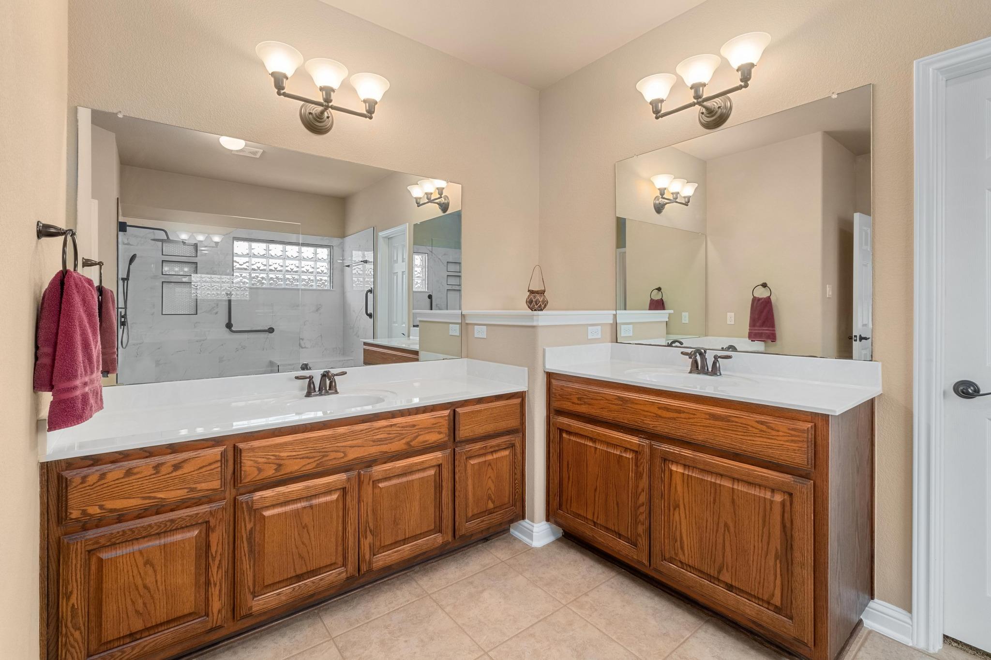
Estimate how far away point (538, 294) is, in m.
2.690
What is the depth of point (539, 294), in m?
2.690
